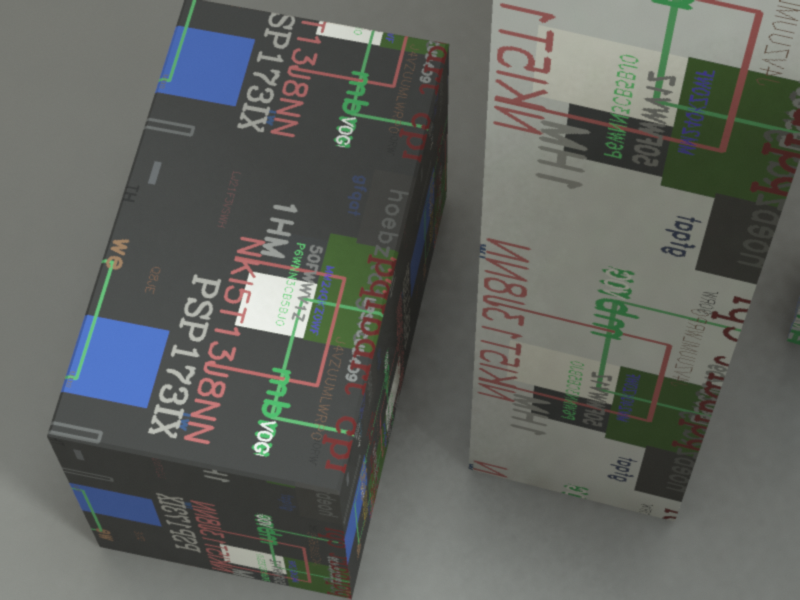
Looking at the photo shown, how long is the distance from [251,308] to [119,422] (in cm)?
3.9

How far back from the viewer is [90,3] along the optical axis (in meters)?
0.56

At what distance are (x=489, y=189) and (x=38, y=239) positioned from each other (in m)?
0.20

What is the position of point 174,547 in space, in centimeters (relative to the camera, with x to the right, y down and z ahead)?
(-5.5, 6.0, 47.9)

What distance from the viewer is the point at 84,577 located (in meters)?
0.49

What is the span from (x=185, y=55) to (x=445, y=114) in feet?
0.22

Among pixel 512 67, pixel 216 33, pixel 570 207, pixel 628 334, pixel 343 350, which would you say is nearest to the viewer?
pixel 512 67

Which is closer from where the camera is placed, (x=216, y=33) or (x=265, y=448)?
(x=265, y=448)

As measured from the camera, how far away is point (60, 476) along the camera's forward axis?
1.646 feet

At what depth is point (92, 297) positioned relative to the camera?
0.44m

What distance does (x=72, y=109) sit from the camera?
548 mm

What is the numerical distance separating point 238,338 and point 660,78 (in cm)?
14.6

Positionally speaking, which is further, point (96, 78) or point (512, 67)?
point (96, 78)

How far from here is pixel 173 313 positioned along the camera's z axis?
0.43 meters

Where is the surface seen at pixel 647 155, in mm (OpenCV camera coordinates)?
(43, -25, 339)

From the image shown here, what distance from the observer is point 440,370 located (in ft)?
1.68

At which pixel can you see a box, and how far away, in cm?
[259, 297], 43.7 cm

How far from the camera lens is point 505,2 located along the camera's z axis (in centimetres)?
31.0
